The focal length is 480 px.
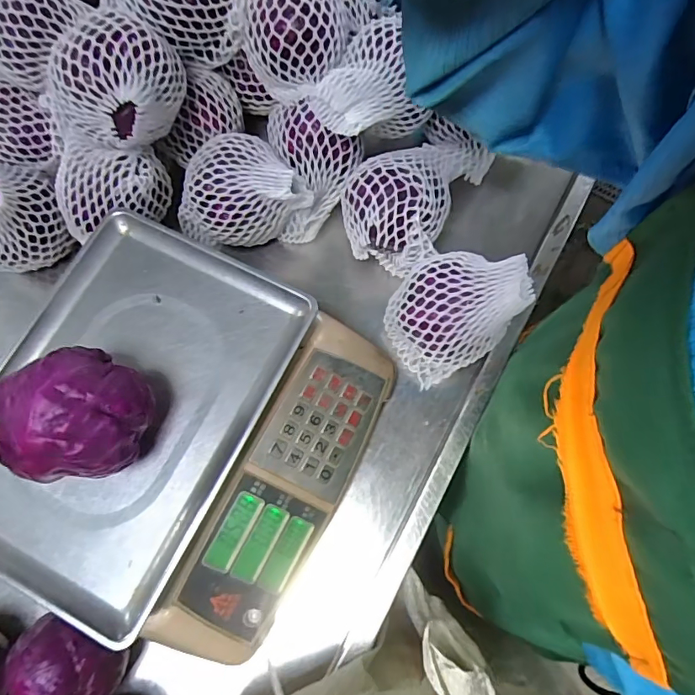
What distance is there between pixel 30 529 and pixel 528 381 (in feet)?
1.444

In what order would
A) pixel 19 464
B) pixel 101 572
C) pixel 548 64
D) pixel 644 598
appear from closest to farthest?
pixel 644 598, pixel 548 64, pixel 19 464, pixel 101 572

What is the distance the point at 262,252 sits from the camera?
2.047 feet

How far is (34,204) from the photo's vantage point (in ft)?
1.786

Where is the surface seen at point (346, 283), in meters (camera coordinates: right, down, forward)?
(-0.002, -0.080, 0.601)

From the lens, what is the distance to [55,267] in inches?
24.59

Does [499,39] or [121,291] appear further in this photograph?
[121,291]

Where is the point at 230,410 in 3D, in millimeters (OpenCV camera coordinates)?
(-110, 59, 449)

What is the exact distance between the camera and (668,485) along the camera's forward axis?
18.8 cm

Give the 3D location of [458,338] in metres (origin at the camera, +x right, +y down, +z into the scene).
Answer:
(0.111, -0.009, 0.477)

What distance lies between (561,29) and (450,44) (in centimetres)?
5.1

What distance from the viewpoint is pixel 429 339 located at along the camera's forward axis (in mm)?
489

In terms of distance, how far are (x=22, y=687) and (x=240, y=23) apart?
67.0 centimetres

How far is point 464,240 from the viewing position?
618mm

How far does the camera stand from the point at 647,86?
0.213m

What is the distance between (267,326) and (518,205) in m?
0.362

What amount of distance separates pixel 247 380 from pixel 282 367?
0.115ft

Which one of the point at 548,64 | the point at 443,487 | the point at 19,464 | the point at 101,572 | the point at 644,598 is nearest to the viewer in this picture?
the point at 644,598

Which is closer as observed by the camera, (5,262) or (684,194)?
(684,194)

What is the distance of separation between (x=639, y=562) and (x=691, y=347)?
9.8cm

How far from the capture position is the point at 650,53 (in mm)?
200

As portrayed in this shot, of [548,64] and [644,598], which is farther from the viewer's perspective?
[548,64]

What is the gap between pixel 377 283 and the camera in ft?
1.963
